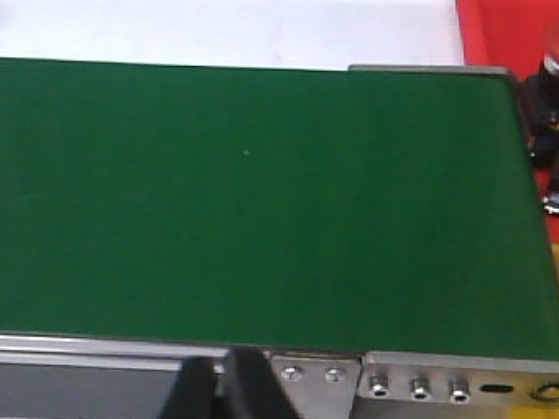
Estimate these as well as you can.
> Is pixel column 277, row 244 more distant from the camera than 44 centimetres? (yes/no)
no
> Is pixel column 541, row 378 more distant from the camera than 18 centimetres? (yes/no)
yes
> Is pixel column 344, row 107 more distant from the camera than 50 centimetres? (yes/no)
no
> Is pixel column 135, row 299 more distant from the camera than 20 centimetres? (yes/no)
yes
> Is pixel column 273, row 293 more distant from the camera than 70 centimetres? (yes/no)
no
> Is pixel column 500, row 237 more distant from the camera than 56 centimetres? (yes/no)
no
